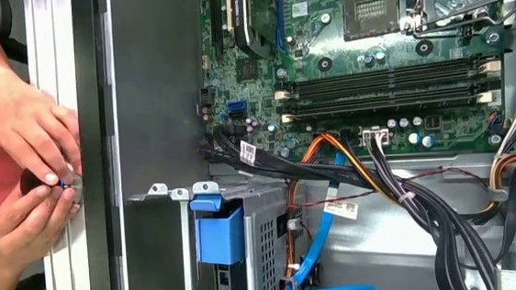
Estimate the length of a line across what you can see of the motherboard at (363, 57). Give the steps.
True size ≈ 24.2 cm
Edges: (202, 57), (502, 57)
Size in pixels = 502 - 202 = 300 px
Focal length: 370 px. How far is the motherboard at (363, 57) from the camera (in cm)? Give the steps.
Depth = focal length × true size / size in pixels = 370 × 24.2 / 300 = 29.8 cm
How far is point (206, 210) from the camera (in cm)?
21.7
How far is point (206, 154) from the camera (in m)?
0.32
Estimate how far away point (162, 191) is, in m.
0.23
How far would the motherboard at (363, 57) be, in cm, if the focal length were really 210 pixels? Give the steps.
Depth = focal length × true size / size in pixels = 210 × 24.2 / 300 = 16.9 cm
